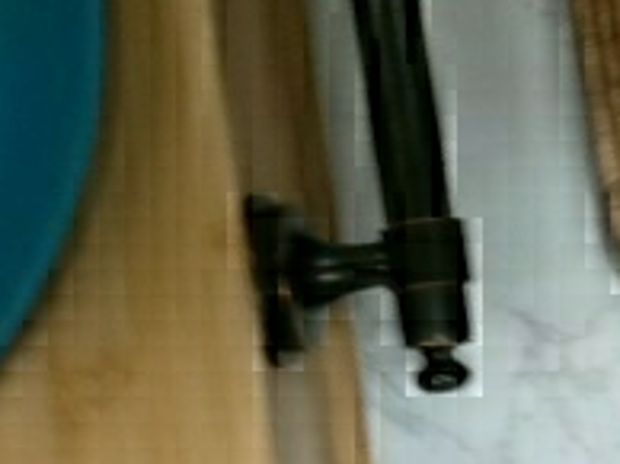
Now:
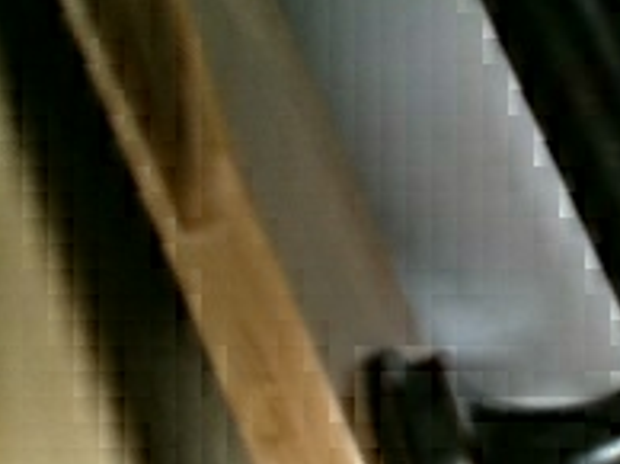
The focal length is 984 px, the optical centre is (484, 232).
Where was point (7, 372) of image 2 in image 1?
[196, 129]
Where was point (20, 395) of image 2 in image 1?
[199, 138]
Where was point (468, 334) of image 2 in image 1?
hidden
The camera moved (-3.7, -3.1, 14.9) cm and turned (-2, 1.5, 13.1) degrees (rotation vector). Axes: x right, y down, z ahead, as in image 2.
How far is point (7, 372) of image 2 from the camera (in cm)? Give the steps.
Same point in image 1: (196, 129)
Lens distortion: small
Corrected for the turn = (196, 129) rotated by (2, -1.5, -13.1) degrees = (147, 165)
Disparity in y = 165 - 372 = -207 px
Pixels from centre = 165 - 232 = -67 px
Depth = (focal length × move down - pixels from centre × move ahead) / disparity = (984 × (-3.1) - (-67) × 14.9) / (-207) = (-3050.4 - (-998.3)) / (-207) = -2052.1 / (-207) = 9.9 cm
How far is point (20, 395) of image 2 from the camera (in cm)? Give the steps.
Same point in image 1: (199, 138)
Lens distortion: small
Corrected for the turn = (199, 138) rotated by (2, -1.5, -13.1) degrees = (152, 173)
Disparity in y = 173 - 395 = -222 px
Pixels from centre = 173 - 232 = -59 px
Depth = (focal length × move down - pixels from centre × move ahead) / disparity = (984 × (-3.1) - (-59) × 14.9) / (-222) = (-3050.4 - (-879.1)) / (-222) = -2171.3 / (-222) = 9.8 cm
